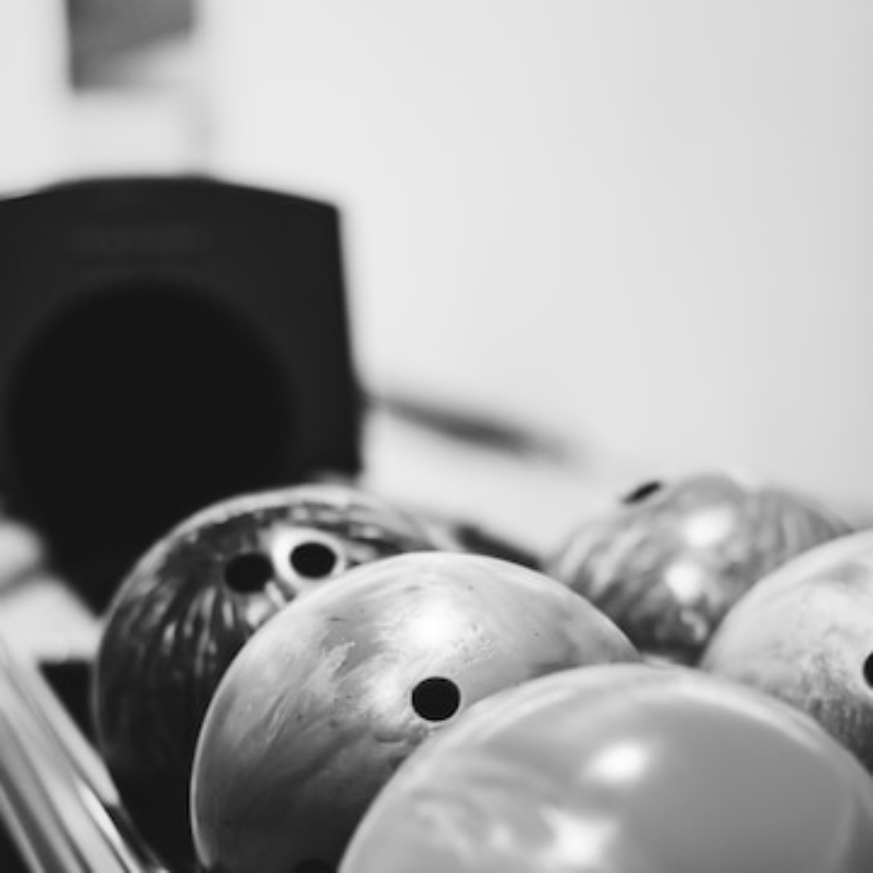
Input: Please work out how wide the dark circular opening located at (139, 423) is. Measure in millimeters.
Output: 271 mm
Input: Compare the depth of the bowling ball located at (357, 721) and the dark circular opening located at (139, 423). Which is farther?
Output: The dark circular opening
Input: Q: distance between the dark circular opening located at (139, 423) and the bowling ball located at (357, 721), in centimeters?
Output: 139.9 cm
